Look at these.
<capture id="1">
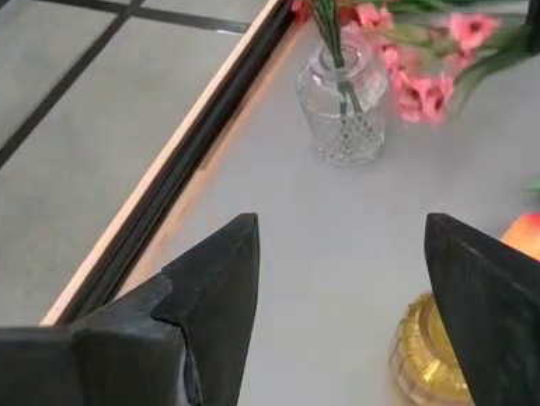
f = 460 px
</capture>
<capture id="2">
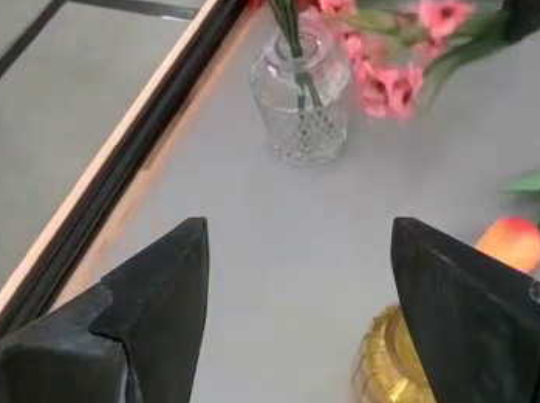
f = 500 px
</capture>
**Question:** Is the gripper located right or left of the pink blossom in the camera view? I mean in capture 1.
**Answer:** left

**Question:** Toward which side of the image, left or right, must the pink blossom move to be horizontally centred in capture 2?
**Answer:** left

